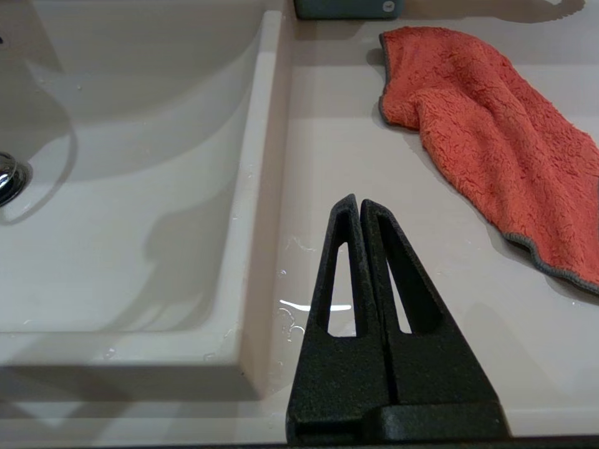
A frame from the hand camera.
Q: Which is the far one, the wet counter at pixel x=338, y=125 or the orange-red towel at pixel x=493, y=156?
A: the wet counter
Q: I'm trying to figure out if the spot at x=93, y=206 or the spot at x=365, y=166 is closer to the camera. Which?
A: the spot at x=365, y=166
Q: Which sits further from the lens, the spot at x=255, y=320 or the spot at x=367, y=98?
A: the spot at x=367, y=98
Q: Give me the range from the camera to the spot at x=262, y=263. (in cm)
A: about 24.0 cm
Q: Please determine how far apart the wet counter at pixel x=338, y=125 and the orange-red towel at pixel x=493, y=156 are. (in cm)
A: about 12.6 cm
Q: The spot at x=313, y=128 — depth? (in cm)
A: about 33.7 cm
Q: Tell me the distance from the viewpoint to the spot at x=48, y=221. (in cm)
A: about 37.5 cm
